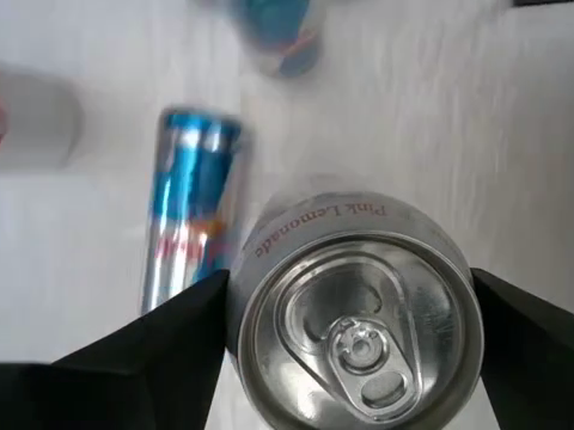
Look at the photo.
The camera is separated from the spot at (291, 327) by 0.082 meters.
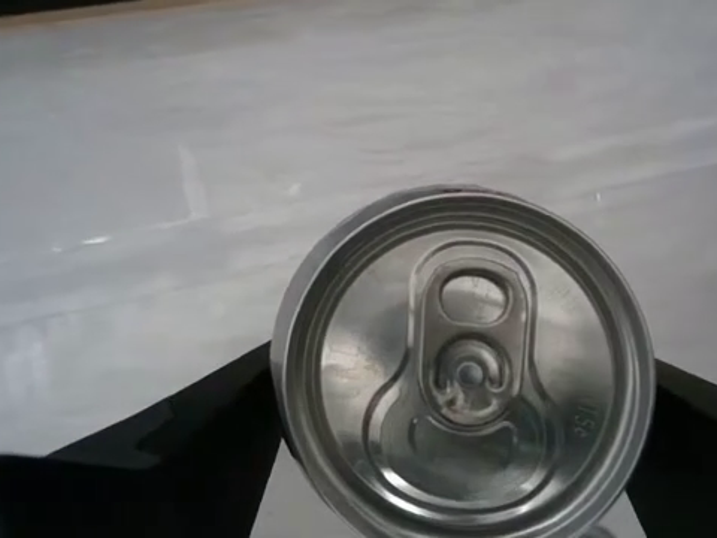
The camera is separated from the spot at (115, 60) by 0.194 meters.
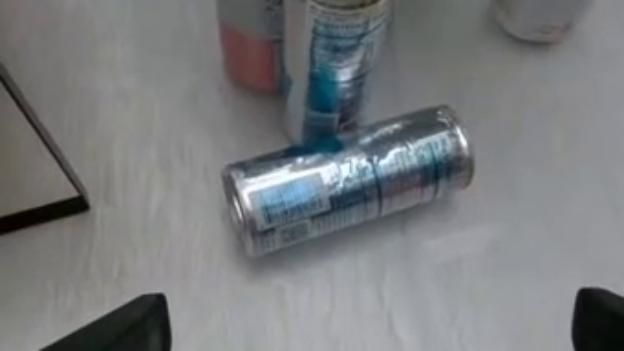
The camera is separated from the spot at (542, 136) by 0.394 meters.
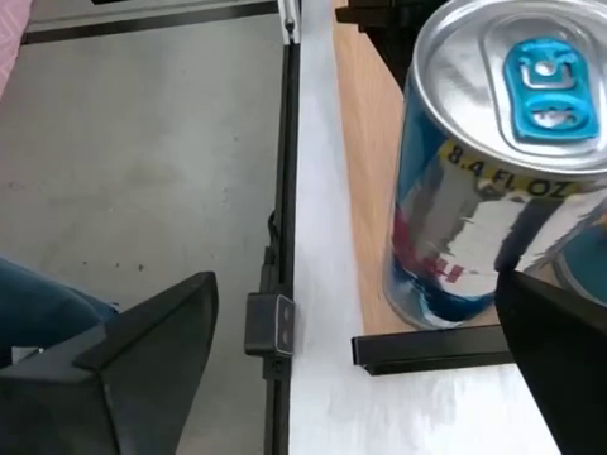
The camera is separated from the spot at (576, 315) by 0.080 meters.
